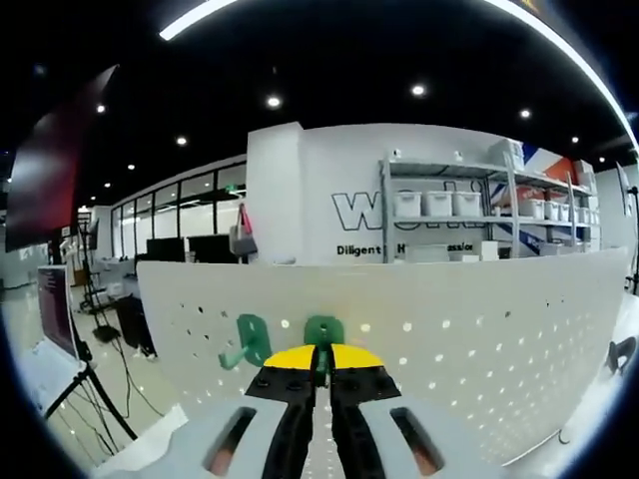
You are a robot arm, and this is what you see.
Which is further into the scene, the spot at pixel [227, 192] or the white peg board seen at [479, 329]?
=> spot at pixel [227, 192]
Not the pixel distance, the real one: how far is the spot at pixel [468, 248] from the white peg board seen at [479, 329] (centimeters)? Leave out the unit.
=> 273
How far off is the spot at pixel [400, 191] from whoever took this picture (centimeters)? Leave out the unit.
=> 238
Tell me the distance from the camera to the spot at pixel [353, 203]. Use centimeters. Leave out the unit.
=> 250
